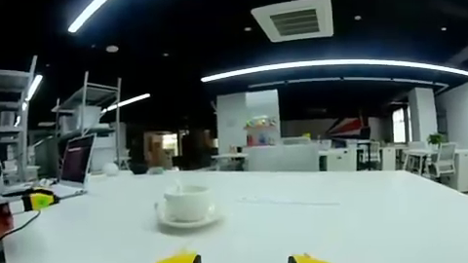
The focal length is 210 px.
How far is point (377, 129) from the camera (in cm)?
477.9
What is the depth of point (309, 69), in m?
4.14
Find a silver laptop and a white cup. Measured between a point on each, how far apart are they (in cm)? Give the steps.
Silver laptop: at (70, 183), depth ~ 70.1 cm
White cup: at (187, 203), depth ~ 36.5 cm
Difference across the image ~ 69.8 cm
Depth difference = 70.1 - 36.5 = 33.6 cm
Total distance = sqrt(difference across the image**2 + depth difference**2) = sqrt(69.8**2 + 33.6**2) = 77.5 cm
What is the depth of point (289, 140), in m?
3.12
